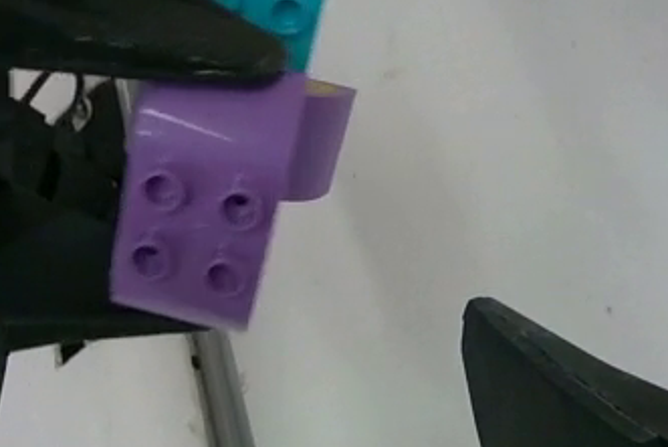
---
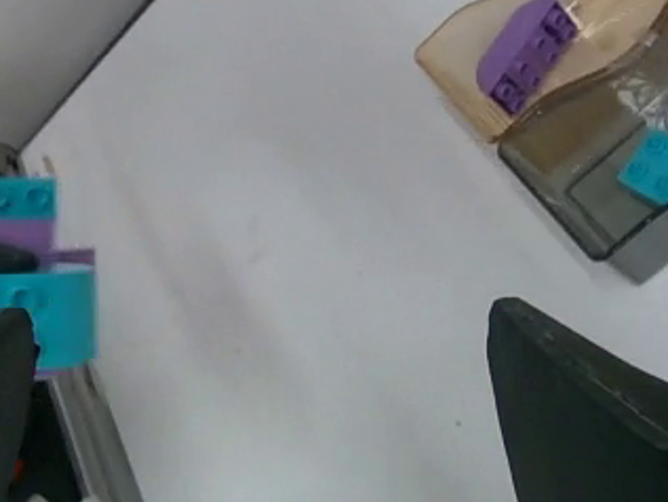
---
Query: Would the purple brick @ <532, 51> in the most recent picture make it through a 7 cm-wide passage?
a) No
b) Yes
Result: b
